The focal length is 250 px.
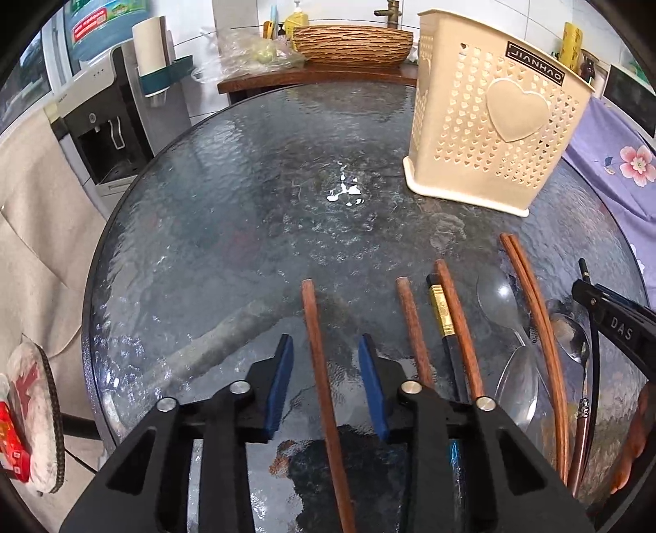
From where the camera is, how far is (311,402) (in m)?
0.12

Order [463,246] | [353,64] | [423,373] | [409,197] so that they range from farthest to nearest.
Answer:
[353,64]
[409,197]
[463,246]
[423,373]

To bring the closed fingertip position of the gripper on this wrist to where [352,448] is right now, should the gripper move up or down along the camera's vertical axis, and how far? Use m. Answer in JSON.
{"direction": "down", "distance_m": 0.050}

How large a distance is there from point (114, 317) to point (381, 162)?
0.28 meters

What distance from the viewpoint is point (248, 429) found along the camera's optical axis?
0.207 ft

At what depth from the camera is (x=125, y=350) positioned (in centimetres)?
12.7

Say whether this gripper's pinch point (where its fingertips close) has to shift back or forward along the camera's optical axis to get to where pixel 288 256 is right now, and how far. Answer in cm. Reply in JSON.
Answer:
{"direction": "forward", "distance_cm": 3.5}

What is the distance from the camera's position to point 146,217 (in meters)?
0.20

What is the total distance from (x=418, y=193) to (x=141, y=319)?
241 mm

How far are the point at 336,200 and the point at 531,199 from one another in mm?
191

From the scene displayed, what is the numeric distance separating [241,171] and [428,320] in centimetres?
21.5

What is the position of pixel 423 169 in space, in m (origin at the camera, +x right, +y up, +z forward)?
(0.079, 0.087, 0.184)

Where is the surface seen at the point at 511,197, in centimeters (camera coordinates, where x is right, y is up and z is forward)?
(17.1, 7.3, 18.0)

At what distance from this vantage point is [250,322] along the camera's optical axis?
0.461ft

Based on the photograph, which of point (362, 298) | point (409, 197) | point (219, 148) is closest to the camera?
point (362, 298)

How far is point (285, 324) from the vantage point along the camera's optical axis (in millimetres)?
140

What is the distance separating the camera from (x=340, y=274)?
15.7 cm

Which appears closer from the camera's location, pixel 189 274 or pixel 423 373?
pixel 423 373

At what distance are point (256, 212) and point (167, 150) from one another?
0.24m

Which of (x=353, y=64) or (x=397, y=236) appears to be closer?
(x=397, y=236)

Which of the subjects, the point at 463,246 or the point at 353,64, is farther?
the point at 353,64

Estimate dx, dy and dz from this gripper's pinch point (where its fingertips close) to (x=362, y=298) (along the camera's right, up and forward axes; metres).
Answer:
(0.021, 0.021, 0.018)

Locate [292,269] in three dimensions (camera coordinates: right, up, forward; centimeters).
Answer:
(-2.2, 0.4, 16.1)

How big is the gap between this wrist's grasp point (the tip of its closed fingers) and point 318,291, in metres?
0.03

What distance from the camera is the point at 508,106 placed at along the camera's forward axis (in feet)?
0.36

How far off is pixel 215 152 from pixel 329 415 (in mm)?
297

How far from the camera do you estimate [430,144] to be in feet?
0.53
